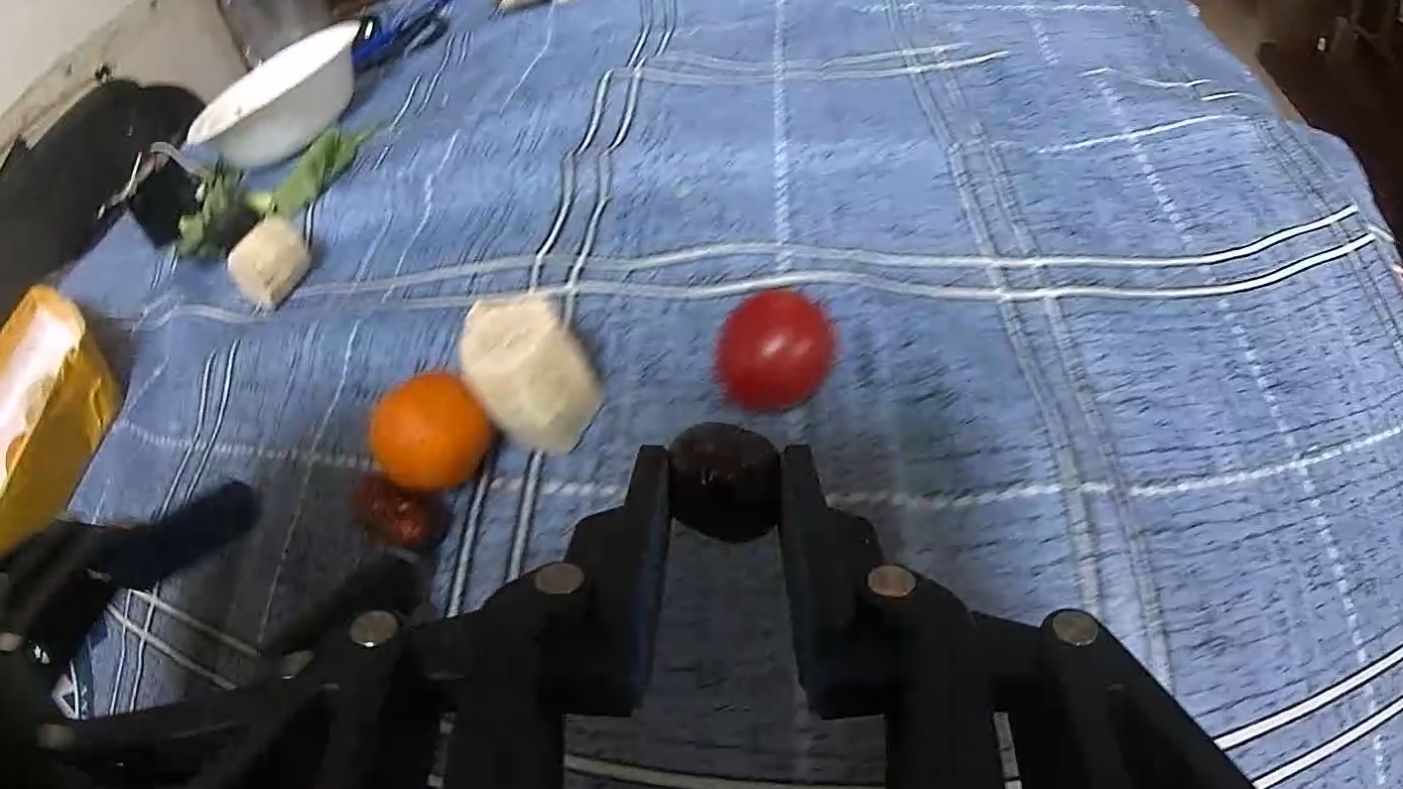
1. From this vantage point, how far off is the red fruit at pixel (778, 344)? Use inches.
5.5 in
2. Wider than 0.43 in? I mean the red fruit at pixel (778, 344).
yes
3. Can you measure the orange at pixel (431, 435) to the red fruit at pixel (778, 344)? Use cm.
8.5 cm
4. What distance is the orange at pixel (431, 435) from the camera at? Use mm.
132 mm
